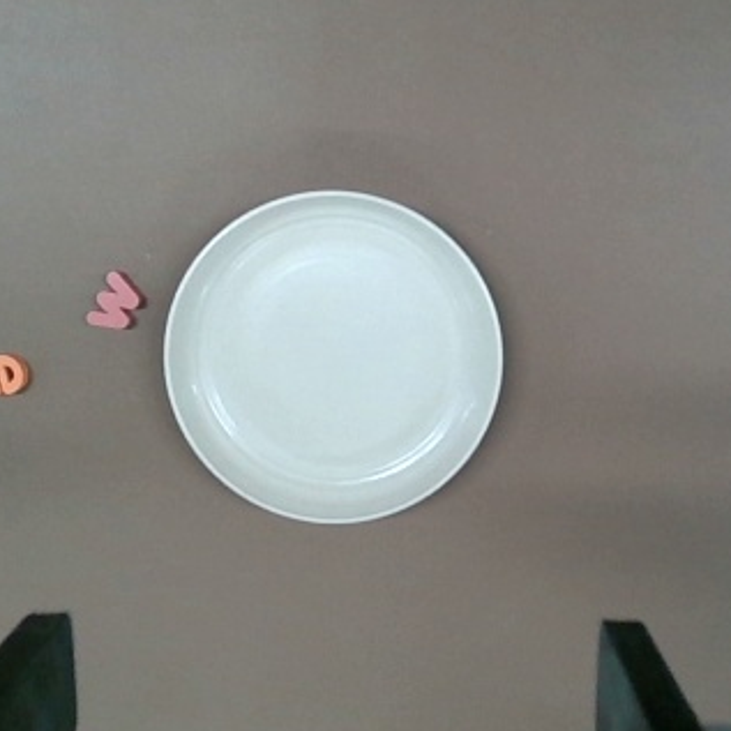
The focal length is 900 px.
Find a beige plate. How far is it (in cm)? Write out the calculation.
Position in the image: (333, 358)
Edge pixels: (164, 358), (503, 358)
Apparent size = 503 - 164 = 339 px
True size ≈ 20.2 cm
Distance = focal length × true size / apparent size = 900 × 20.2 / 339 = 53.6 cm
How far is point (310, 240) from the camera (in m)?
0.535
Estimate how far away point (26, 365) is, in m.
0.558
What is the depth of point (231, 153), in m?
0.538
